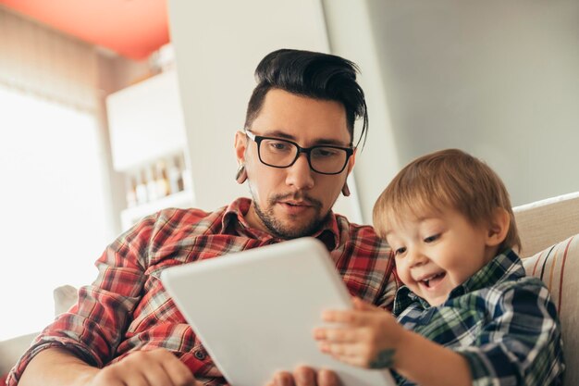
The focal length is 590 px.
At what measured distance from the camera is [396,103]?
79.6 inches

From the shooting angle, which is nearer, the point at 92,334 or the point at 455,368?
the point at 455,368

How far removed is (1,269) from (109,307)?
3010mm

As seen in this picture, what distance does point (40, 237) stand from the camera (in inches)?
164

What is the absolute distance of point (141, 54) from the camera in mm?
4969

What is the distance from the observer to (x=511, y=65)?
1860 mm

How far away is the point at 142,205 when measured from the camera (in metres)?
4.61

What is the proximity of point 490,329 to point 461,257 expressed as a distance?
0.15m

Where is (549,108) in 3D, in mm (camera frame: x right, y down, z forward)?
(792, -256, 1782)

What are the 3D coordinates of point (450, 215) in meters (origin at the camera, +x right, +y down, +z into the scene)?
(0.26, 0.04, 0.95)

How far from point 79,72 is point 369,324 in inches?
182

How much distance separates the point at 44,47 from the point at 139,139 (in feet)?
3.27

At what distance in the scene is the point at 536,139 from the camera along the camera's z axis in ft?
5.87

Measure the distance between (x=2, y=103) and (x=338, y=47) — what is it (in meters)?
2.91

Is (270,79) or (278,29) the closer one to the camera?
(270,79)

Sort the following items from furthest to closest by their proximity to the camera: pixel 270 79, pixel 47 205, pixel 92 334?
pixel 47 205 → pixel 270 79 → pixel 92 334

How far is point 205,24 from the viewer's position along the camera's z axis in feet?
8.19

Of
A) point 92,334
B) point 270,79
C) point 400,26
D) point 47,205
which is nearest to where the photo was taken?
point 92,334

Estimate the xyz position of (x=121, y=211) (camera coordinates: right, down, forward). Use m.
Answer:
(-1.40, 0.15, 4.88)

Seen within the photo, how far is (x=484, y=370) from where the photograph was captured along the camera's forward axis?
0.70 m

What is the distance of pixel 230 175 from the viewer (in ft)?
7.67

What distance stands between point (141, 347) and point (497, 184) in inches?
29.8

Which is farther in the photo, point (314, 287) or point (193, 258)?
point (193, 258)
